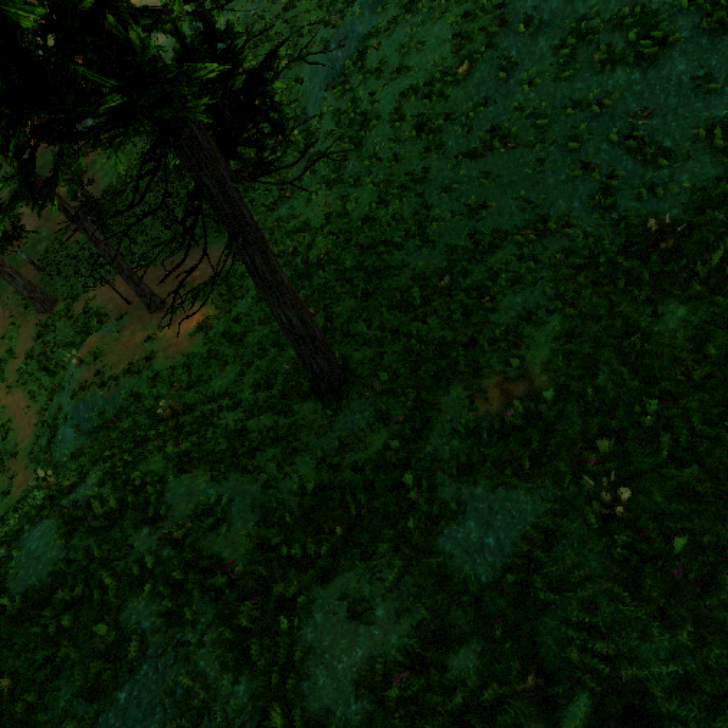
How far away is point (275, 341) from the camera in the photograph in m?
15.4

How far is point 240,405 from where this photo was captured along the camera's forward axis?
549 inches

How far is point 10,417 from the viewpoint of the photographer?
23.2m

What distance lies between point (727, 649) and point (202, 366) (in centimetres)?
1562

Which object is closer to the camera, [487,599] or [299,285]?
[487,599]

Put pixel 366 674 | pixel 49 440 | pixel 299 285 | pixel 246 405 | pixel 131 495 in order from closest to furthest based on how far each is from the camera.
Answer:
pixel 366 674, pixel 131 495, pixel 246 405, pixel 299 285, pixel 49 440

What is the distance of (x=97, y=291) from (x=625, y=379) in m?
26.7

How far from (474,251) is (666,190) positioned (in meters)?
4.41

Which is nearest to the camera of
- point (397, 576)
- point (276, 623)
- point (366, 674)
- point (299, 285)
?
point (366, 674)

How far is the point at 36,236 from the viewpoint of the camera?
32.4 meters

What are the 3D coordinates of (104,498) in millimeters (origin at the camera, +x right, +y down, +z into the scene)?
(-5500, 2836, 9547)

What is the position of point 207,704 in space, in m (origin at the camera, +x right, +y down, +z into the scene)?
(-2.10, 4.55, 6.13)

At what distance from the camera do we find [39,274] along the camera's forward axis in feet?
98.0

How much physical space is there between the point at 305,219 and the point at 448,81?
704 cm

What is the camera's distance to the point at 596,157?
36.3 feet

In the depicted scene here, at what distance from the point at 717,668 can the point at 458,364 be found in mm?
6764

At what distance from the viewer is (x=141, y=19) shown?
22.1 feet

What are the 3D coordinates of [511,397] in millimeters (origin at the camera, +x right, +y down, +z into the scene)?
(2877, 657, 9166)

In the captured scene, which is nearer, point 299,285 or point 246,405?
point 246,405

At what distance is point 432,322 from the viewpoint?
486 inches

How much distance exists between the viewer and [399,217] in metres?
14.8

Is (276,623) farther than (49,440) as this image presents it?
No

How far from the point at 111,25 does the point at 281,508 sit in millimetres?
7973
